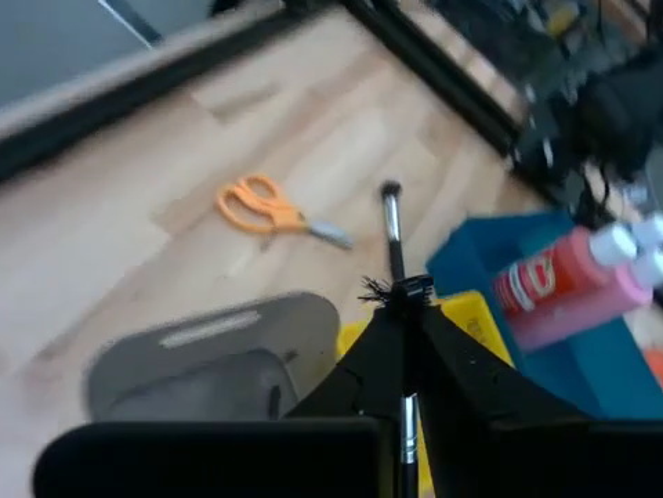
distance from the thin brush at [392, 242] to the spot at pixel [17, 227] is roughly 28.9 centimeters
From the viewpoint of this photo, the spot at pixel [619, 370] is 45.1 centimeters away.
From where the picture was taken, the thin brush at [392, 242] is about 42.9 centimeters away.
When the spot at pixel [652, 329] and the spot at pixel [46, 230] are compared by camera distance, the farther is the spot at pixel [652, 329].
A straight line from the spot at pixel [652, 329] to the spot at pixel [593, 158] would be 26.2 centimeters long.
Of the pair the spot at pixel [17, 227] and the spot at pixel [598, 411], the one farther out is the spot at pixel [598, 411].
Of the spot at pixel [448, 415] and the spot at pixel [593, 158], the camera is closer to the spot at pixel [448, 415].
